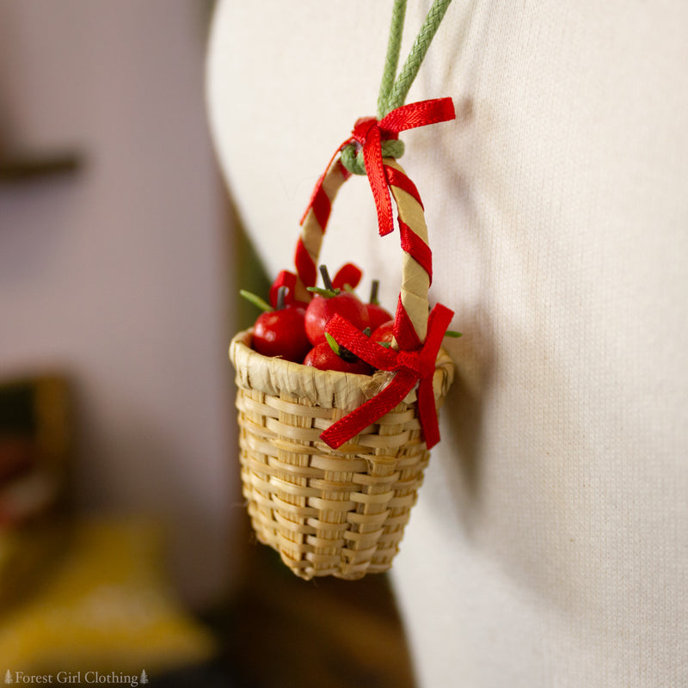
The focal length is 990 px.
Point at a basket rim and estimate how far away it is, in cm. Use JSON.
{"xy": [318, 379], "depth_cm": 21.2}
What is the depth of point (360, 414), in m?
0.212
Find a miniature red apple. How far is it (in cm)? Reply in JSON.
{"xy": [331, 308], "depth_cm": 22.8}
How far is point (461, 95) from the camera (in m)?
0.225
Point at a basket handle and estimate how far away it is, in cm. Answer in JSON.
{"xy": [408, 240], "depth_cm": 21.2}
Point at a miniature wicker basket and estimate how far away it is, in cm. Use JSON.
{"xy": [316, 475], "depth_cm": 22.4}
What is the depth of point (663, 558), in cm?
20.4
